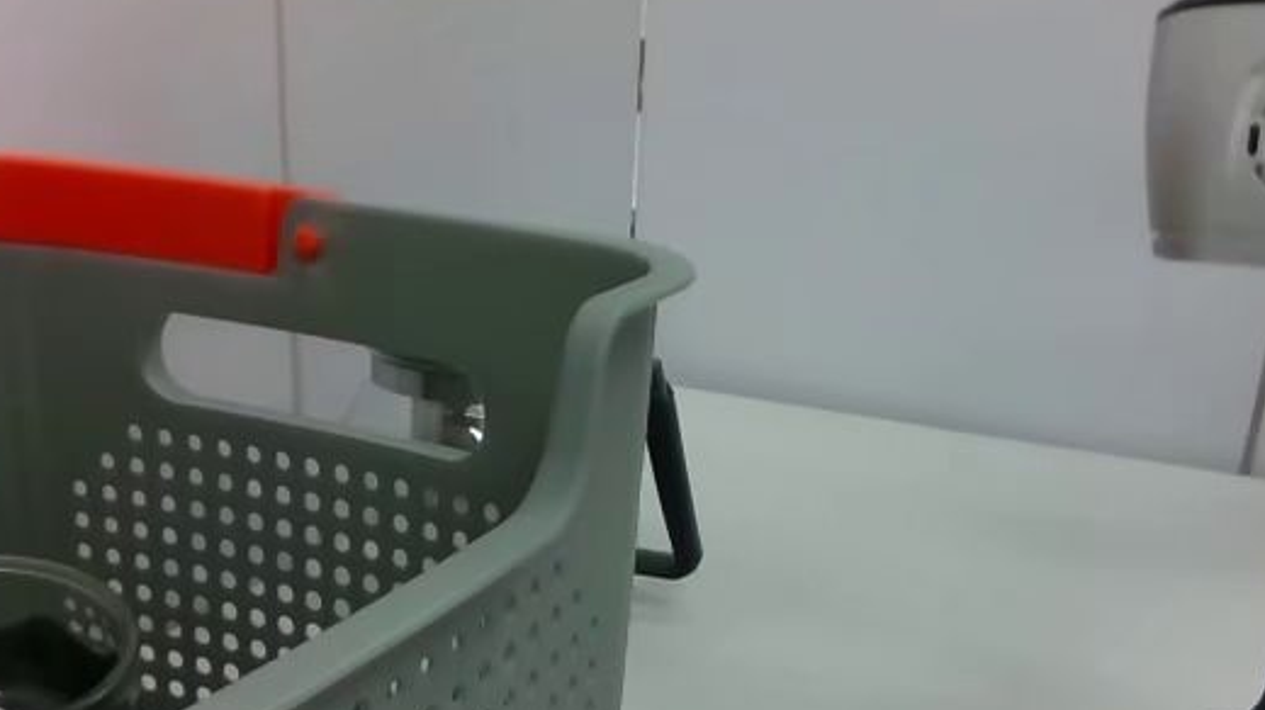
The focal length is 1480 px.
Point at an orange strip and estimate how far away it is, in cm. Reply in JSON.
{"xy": [154, 215], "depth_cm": 41.3}
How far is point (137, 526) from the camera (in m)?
0.446
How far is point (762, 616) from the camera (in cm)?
62.4
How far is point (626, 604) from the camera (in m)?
0.345
